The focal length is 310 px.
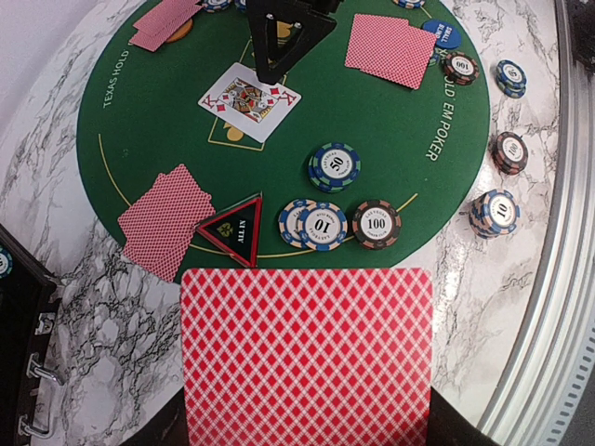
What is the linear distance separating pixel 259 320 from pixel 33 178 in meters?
0.411

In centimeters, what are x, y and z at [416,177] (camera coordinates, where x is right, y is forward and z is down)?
(10.2, 26.8, -4.7)

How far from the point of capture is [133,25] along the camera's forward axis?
322mm

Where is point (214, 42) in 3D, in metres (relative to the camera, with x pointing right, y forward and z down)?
(-0.102, 0.306, -0.214)

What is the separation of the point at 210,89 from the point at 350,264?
22.3 cm

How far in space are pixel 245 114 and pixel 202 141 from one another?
4.9cm

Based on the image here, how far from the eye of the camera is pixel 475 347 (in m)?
0.241

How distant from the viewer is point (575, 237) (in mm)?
252

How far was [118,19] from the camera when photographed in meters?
0.333

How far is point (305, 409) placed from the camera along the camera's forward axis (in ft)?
0.222

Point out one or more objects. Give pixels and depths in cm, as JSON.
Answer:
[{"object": "black triangular button", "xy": [232, 228], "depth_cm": 26.3}, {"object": "red-backed card", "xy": [306, 358], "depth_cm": 6.9}]

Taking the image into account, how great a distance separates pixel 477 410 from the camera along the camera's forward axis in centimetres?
23.0

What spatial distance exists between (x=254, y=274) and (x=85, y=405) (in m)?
0.335

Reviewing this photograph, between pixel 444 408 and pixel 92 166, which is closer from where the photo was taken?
pixel 444 408

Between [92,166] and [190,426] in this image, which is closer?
[190,426]

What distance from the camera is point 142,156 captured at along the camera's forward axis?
0.934 ft

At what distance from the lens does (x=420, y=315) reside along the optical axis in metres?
0.070

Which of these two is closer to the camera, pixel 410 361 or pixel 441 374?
pixel 410 361
